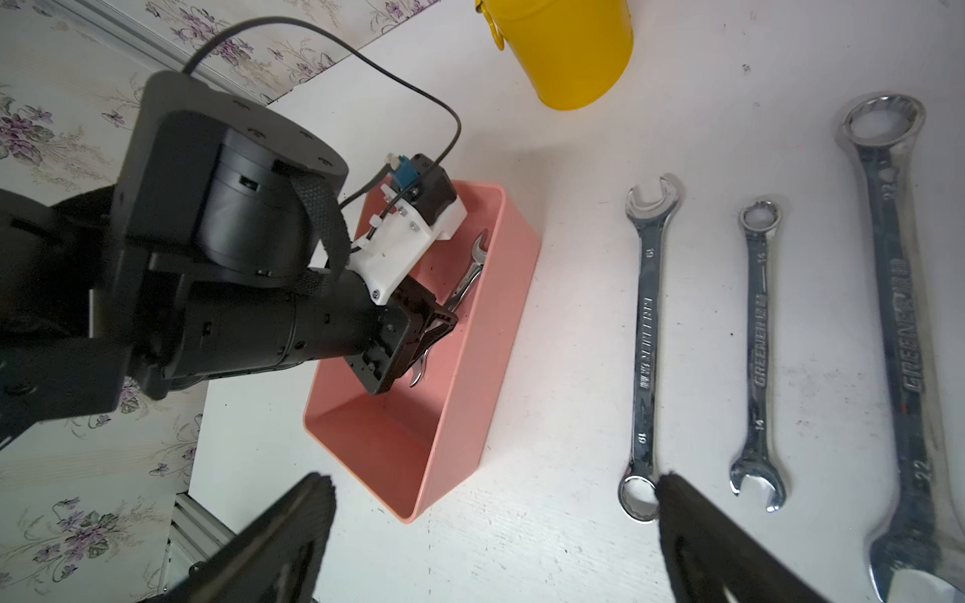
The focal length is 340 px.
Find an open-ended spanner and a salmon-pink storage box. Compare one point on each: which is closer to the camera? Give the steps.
Open-ended spanner: pixel (759, 216), depth ~ 22.6 cm
Salmon-pink storage box: pixel (383, 448), depth ~ 31.8 cm
Compare the depths: 22.6 < 31.8
Closer: open-ended spanner
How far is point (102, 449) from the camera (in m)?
0.547
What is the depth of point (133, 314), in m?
0.136
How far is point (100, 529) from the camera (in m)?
0.547
